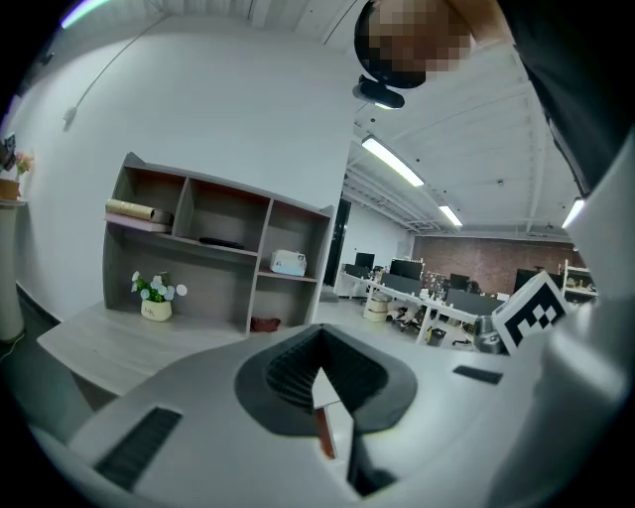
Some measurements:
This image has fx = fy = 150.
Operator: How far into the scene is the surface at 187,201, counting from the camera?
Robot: 0.40 m
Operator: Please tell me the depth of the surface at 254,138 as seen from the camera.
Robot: 0.53 m
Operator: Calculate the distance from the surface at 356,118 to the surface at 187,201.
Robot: 2.06 m
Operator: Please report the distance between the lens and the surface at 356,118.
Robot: 1.46 m
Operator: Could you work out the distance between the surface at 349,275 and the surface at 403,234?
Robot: 2.67 m
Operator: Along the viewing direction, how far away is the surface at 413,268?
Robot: 2.15 m
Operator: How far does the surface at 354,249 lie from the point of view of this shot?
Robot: 3.86 m
